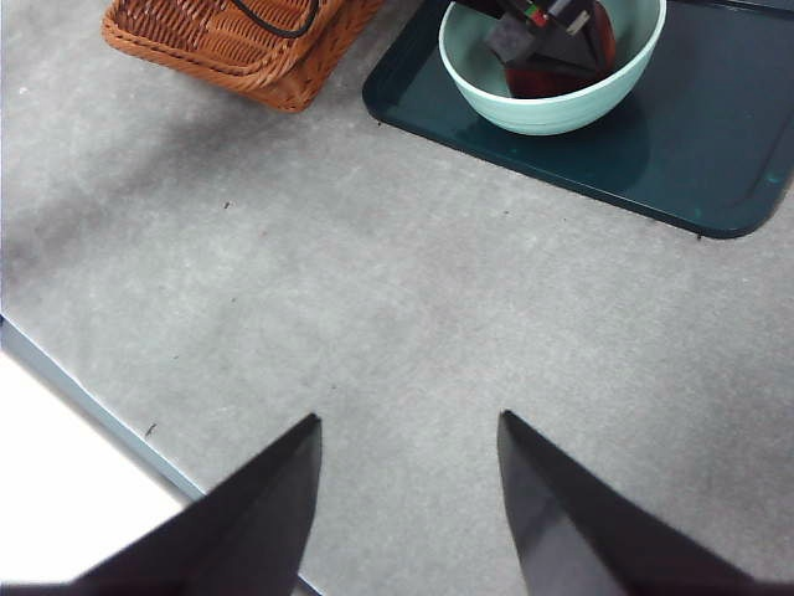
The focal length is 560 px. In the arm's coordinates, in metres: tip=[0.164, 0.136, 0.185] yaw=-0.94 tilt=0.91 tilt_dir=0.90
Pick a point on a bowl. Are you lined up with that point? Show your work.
Bowl: pixel (546, 118)
Going straight down, the gripper lands at: (520, 521)
Error right in the image ~ 0.039 m
Error up in the image ~ 0.194 m
Image right, in the arm's axes = (cos(yaw), sin(yaw)) = (cos(-0.94), sin(-0.94)) = (0.590, -0.808)
Image up, in the arm's axes = (-sin(yaw), cos(yaw)) = (0.808, 0.590)
Move = error right * image right + error up * image up = 0.039 * (0.590, -0.808) + 0.194 * (0.808, 0.590) = (0.180, 0.083) m
Goal = tip + move = (0.164, 0.136) + (0.180, 0.083) = (0.344, 0.219) m
Distance to move = sqrt(0.180**2 + 0.083**2) = 0.198 m
Lined up (within 0.02 m)? 0.198 >= 0.02, so no
